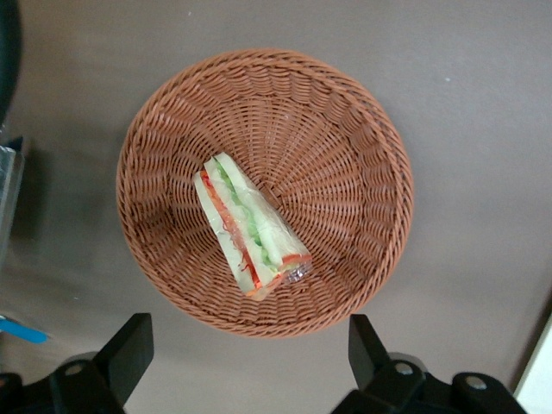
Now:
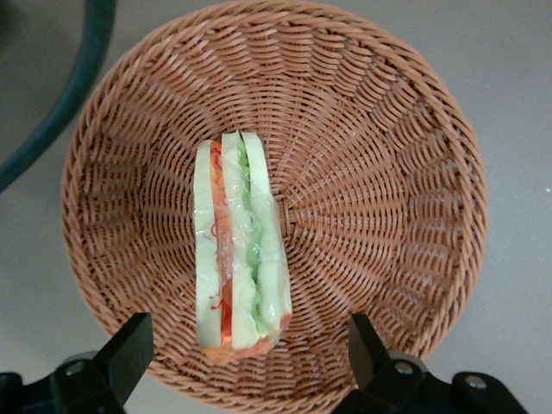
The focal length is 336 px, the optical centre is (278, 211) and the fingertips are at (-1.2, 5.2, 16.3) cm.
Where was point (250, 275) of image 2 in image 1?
[254, 242]
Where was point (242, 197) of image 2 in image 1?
[232, 198]
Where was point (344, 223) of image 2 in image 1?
[318, 194]
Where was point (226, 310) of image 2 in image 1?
[251, 268]
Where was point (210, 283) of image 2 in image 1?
[235, 257]
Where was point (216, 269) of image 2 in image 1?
[235, 248]
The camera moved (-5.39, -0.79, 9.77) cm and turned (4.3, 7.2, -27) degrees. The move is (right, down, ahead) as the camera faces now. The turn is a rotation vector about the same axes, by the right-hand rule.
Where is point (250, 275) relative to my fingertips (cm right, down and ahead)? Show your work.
Match in image 1: (254, 242)
Lens distortion: small
Corrected for the turn = (254, 242) rotated by (-4.3, -7.2, 27) degrees = (194, 243)
Parallax in x = 194 − 250 = -56 px
Pixels from centre = 194 − 278 = -84 px
Depth = (focal length × move right − pixels from centre × move ahead) / parallax = (336 × (-5.39) − (-84) × 9.77) / (-56) = (-1811.04 − (-820.68)) / (-56) = -990.36 / (-56) = 17.7 cm
Right of the camera = (x − centre x) × depth / focal length = (250 − 278) × 17.7 / 336 = -1.5 cm
Down from the camera = (y − centre y) × depth / focal length = (275 − 211) × 17.7 / 336 = 3.4 cm
Offset = (right, down, depth) − fingertips = (-1.5, 3.4, 17.7) − (-1.2, 5.2, 16.3) = (-0.3, -1.8, 1.4) cm
Between the fingers? no
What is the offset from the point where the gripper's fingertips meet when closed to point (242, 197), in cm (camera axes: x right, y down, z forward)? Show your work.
Match in image 1: (232, 198)
Lens distortion: small
Corrected for the turn = (232, 198) rotated by (-4.3, -7.2, 27) degrees = (195, 193)
Parallax in x = 195 − 242 = -47 px
Pixels from centre = 195 − 278 = -83 px
Depth = (focal length × move right − pixels from centre × move ahead) / parallax = (336 × (-5.39) − (-83) × 9.77) / (-47) = (-1811.04 − (-810.91)) / (-47) = -1000.13 / (-47) = 21.3 cm
Right of the camera = (x − centre x) × depth / focal length = (242 − 278) × 21.3 / 336 = -2.3 cm
Down from the camera = (y − centre y) × depth / focal length = (197 − 211) × 21.3 / 336 = -0.9 cm
Offset = (right, down, depth) − fingertips = (-2.3, -0.9, 21.3) − (-1.2, 5.2, 16.3) = (-1.1, -6.1, 5.0) cm
Between the fingers? no
